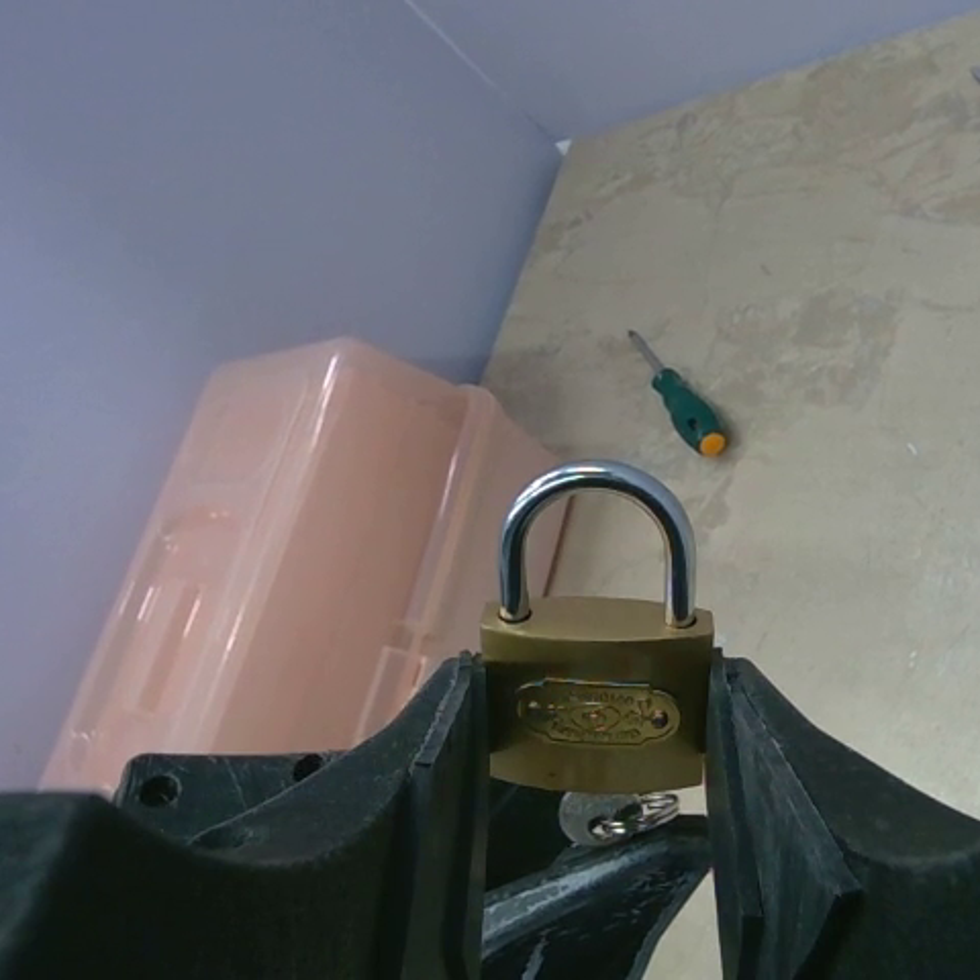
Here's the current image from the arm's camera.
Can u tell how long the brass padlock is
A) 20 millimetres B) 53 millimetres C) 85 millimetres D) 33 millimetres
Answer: B
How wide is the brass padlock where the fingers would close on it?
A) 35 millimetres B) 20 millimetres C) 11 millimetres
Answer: A
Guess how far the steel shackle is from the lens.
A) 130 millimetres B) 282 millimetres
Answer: A
